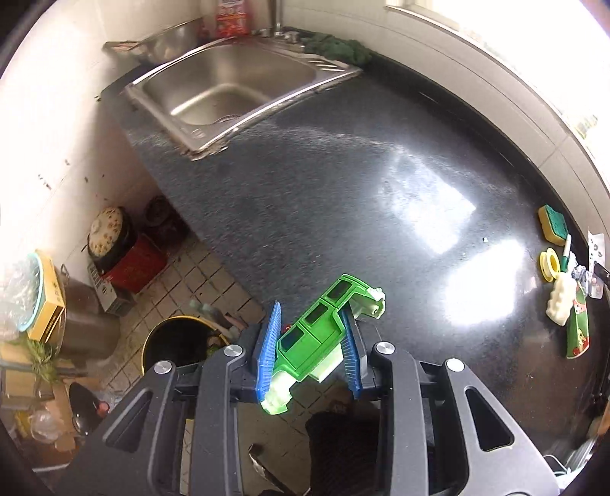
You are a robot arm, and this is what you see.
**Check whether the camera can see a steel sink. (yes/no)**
yes

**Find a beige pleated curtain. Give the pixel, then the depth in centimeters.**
I don't see a beige pleated curtain.

